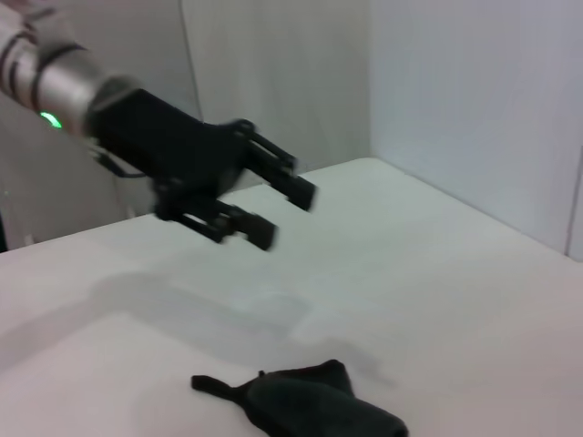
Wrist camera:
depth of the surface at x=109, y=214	2123 mm.
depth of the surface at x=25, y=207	1962 mm.
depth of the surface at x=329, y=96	1123 mm.
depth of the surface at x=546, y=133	591 mm.
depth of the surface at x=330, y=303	563 mm.
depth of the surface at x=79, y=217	2066 mm.
